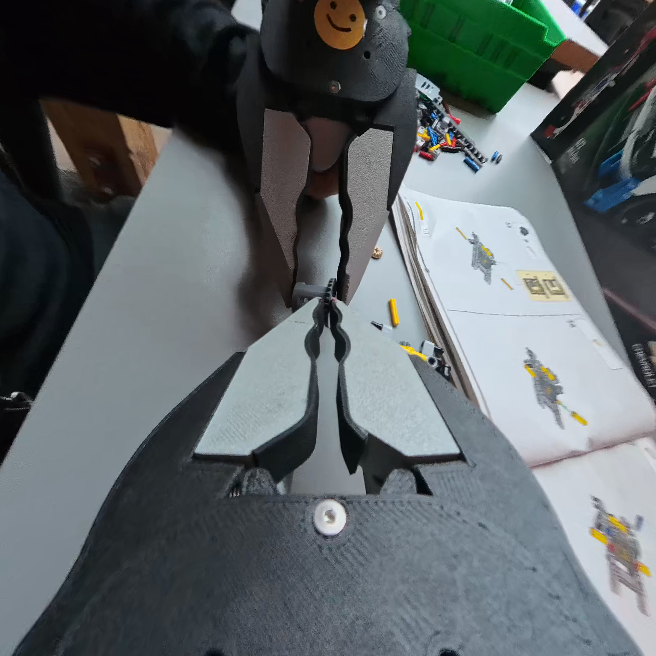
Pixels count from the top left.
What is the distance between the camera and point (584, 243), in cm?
The depth is 36.1 centimetres.
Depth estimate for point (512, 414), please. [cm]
Estimated at 19.5 centimetres.
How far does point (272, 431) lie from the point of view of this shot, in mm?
Roughly 69 millimetres.
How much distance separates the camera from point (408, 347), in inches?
It's roughly 7.3 inches from the lens.
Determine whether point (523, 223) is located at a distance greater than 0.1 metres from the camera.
Yes.
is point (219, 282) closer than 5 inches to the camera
No.
